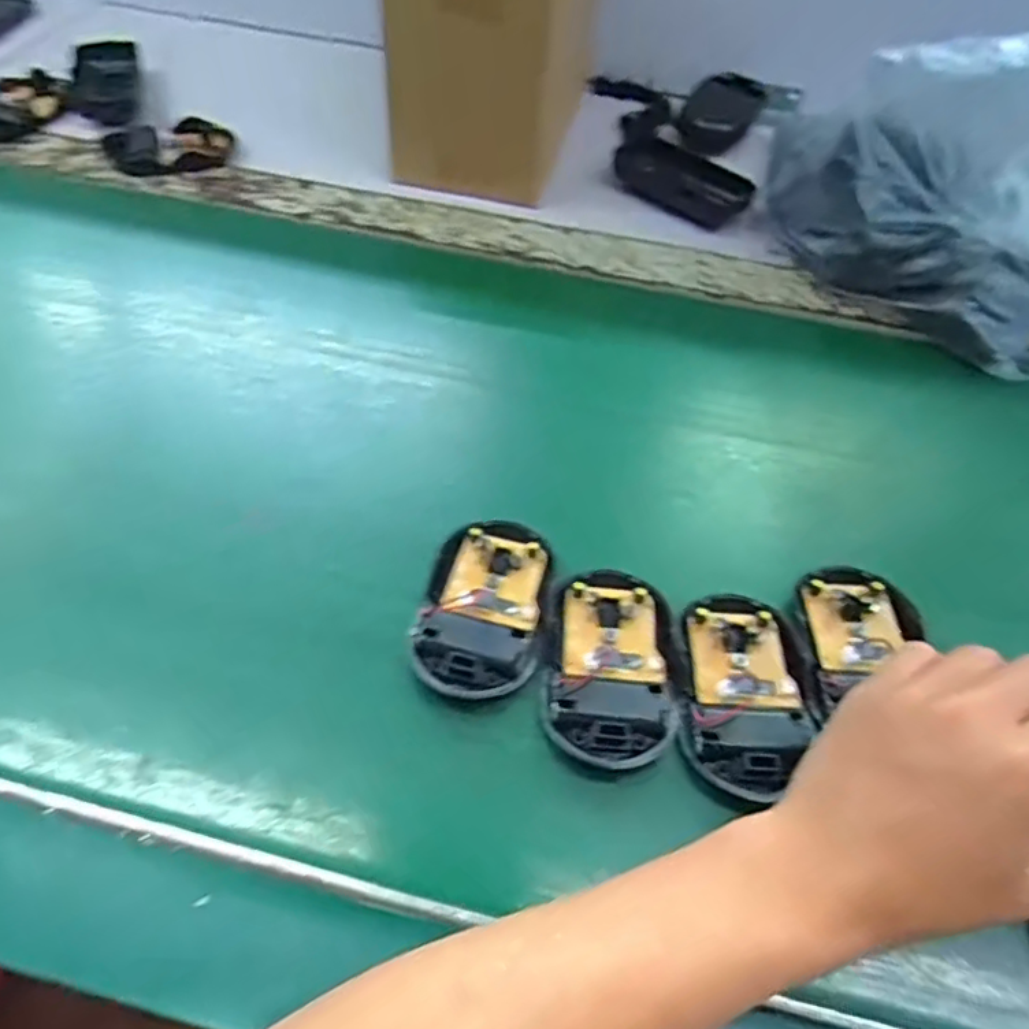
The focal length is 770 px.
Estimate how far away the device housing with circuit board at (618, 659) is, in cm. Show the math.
Endpoints: (609, 569), (609, 774)
Actual size ≈ 9.3 cm
Apparent size = 774 - 569 = 205 px
Distance from the camera = focal length * actual size / apparent size = 770 * 9.3 / 205 = 34.9 cm
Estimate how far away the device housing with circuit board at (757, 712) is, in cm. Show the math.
Endpoints: (749, 598), (749, 805)
Actual size ≈ 9.2 cm
Apparent size = 805 - 598 = 207 px
Distance from the camera = focal length * actual size / apparent size = 770 * 9.2 / 207 = 34.2 cm
